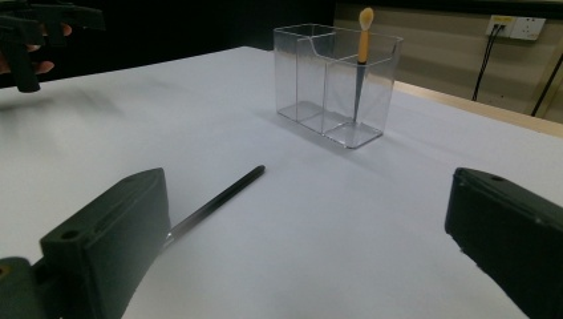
Question: Moving the wall socket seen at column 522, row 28 the greatest distance sideways to touch a side border, which border, right or left, would it touch? Return JSON.
Answer: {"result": "left"}

Question: In an unaltered print of this photo, which half, left or right, should you tell a friend to check for the wall socket? Return JSON.
Answer: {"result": "right"}

